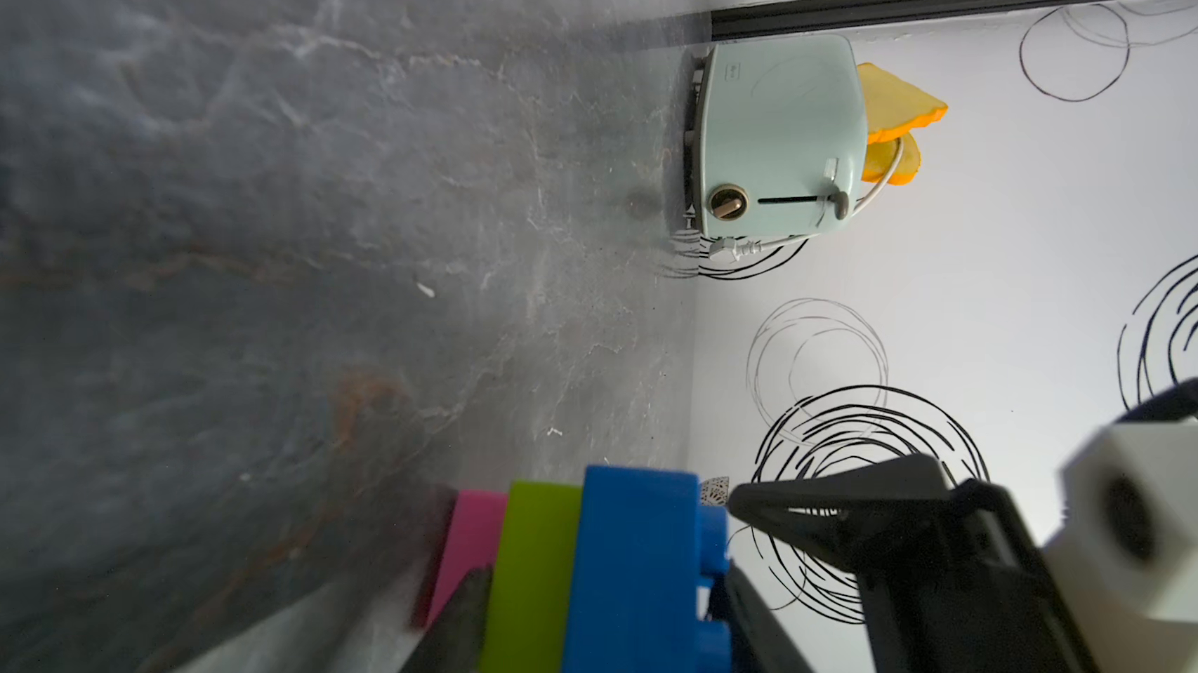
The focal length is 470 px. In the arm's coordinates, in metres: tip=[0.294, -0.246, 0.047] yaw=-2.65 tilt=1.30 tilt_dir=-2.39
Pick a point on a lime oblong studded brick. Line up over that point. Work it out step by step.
Lime oblong studded brick: pixel (536, 553)
Where the gripper would land: (425, 548)
Gap right in the image ≈ -0.013 m (as if seen from straight overhead; perspective puts the point's pixel right of the landing spot)
Gap up in the image ≈ 0.015 m
Image right, in the arm's axes = (cos(yaw), sin(yaw)) = (cos(-2.65), sin(-2.65)) = (-0.882, -0.472)
Image up, in the arm's axes = (-sin(yaw), cos(yaw)) = (0.472, -0.882)
Move = gap right × image right + gap up × image up = -0.013 × (-0.882, -0.472) + 0.015 × (0.472, -0.882) = (0.019, -0.007) m
Goal = tip + move = (0.294, -0.246) + (0.019, -0.007) = (0.313, -0.253) m
Distance to move = √(0.019² + (-0.007)²) = 0.02025 m
Lined up before moving (within 0.02 m)? 0.02025 ≥ 0.02, so no
